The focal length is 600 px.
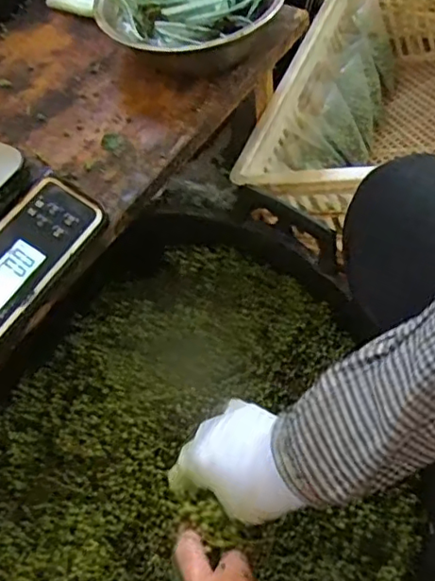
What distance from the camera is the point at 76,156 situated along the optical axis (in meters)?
0.569

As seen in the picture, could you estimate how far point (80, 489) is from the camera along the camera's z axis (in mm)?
580

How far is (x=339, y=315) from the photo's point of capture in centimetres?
61.9

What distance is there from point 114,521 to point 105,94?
1.359 ft

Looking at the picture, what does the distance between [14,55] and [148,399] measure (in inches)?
16.24

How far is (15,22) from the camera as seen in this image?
71.6 cm

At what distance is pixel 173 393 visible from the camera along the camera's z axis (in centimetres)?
59.5

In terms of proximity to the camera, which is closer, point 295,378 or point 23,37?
point 295,378

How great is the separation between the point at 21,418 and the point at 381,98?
2.092 ft

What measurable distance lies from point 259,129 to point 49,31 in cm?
26.8

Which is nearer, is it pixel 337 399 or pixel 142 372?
pixel 337 399

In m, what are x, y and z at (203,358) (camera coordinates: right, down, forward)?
(-0.014, 0.069, 0.614)

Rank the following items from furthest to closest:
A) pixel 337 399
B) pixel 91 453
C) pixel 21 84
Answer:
pixel 21 84
pixel 91 453
pixel 337 399

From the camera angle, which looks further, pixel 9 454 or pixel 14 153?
pixel 9 454

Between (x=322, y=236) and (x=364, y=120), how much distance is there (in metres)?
0.322

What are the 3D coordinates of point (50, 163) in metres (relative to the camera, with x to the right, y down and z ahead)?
(-0.157, -0.119, 0.570)

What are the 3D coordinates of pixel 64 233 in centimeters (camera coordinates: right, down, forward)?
(-12.4, -4.6, 49.3)

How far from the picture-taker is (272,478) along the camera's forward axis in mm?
393

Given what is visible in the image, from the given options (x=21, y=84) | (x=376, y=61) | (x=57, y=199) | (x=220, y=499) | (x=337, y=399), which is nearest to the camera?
(x=337, y=399)

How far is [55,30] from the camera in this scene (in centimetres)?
70.0

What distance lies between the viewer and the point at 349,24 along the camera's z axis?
83.6 cm

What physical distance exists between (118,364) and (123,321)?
0.178 ft

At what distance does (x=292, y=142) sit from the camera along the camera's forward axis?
0.740 meters
